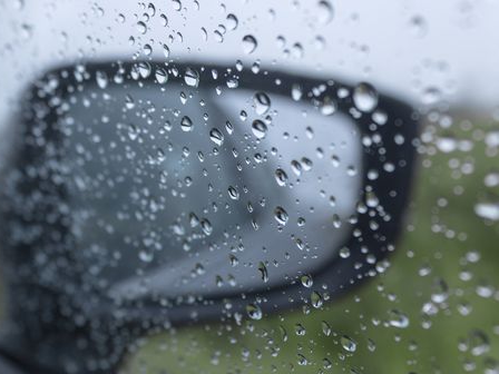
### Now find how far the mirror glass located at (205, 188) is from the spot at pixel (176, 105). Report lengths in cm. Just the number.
5

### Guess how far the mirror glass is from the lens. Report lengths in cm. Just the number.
56

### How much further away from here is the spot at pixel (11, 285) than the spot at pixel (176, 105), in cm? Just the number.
23

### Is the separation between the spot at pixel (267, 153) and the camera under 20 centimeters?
No

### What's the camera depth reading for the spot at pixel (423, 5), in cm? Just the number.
44

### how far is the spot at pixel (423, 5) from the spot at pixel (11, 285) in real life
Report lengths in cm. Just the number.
44

